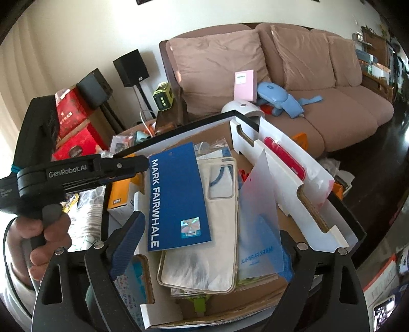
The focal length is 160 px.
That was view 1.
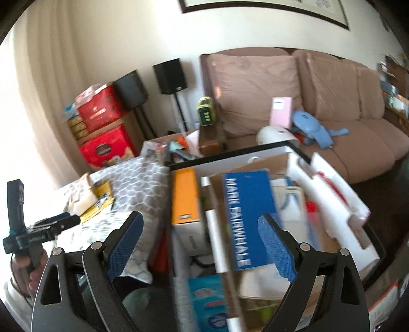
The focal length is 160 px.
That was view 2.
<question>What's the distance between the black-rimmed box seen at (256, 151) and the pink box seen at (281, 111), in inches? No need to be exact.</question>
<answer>21 inches</answer>
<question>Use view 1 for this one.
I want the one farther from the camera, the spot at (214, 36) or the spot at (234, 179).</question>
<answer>the spot at (214, 36)</answer>
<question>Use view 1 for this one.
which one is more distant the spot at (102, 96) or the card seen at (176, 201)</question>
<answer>the spot at (102, 96)</answer>
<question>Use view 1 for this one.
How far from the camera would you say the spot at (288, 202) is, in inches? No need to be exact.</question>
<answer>6 inches</answer>
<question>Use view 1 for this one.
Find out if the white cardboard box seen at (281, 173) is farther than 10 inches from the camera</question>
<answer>no</answer>
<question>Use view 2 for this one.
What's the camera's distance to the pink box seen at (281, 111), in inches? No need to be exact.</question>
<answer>27 inches</answer>
